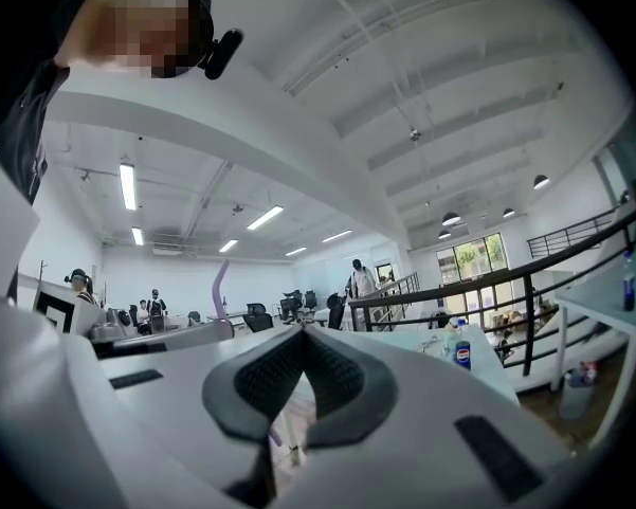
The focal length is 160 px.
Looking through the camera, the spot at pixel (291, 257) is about 24.0 ft away.
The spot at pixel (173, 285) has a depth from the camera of 14.8 ft.
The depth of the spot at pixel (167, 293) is 14.2 ft.
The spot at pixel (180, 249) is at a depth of 14.9 ft.
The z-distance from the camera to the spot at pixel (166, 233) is 13.5 ft.
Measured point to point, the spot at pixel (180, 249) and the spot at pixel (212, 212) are 6.8 ft apart.
